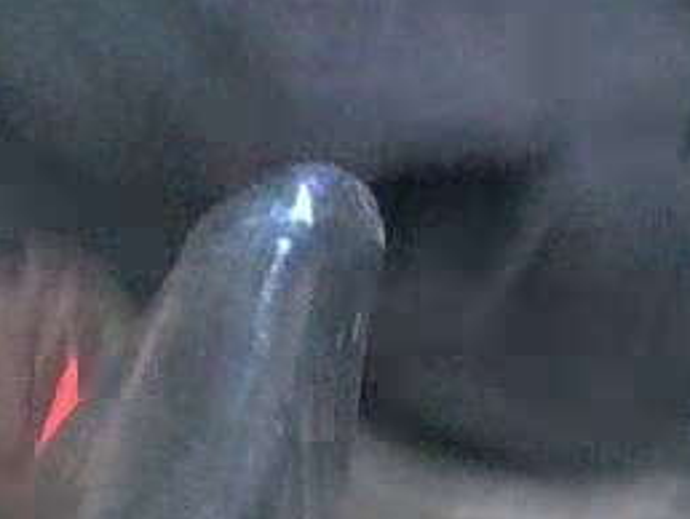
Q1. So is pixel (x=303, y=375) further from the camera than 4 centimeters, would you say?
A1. Yes.

